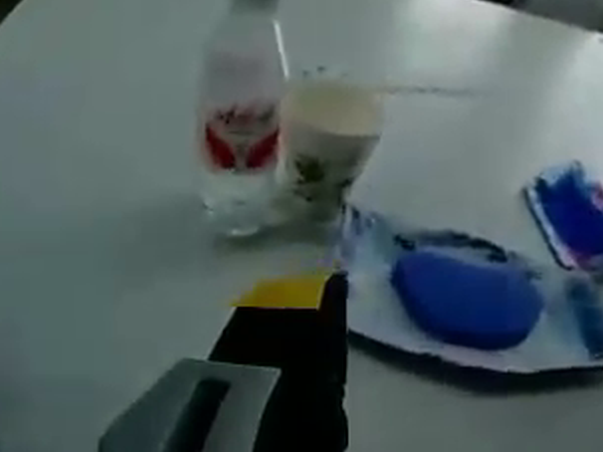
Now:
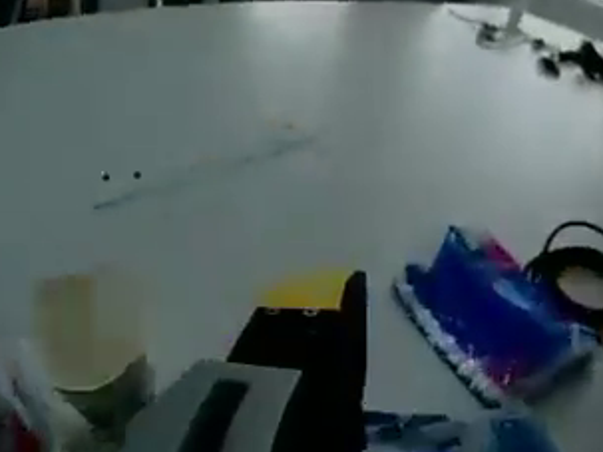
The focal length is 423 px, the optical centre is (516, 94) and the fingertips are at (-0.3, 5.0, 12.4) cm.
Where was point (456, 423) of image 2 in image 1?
[543, 266]
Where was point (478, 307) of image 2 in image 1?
[579, 212]
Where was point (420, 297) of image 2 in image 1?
[540, 201]
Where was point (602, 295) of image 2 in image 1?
out of view
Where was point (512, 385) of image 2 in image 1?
[584, 263]
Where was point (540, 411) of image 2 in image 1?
[597, 284]
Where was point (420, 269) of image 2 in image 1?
[545, 183]
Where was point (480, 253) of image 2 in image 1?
[589, 187]
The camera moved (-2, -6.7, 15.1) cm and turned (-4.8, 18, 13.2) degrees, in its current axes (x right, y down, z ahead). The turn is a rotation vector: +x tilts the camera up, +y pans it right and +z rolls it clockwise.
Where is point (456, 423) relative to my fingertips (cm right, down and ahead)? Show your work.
Match in image 1: (543, 266)
Lens distortion: too large to triangulate
Depth ≈ 18.8 cm
Right of the camera ≈ -3.5 cm
Down from the camera ≈ 18.9 cm
Offset = (right, down, depth) - fingertips = (-3.5, 18.9, 18.8) - (-0.3, 5.0, 12.4) = (-3.2, 13.9, 6.4) cm
Between the fingers? no
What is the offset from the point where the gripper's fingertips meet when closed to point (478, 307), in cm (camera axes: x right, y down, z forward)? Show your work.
Match in image 1: (579, 212)
Lens distortion: too large to triangulate
Depth ≈ 26.5 cm
Right of the camera ≈ -2.6 cm
Down from the camera ≈ 14.7 cm
Offset = (right, down, depth) - fingertips = (-2.6, 14.7, 26.5) - (-0.3, 5.0, 12.4) = (-2.3, 9.7, 14.1) cm
Between the fingers? no
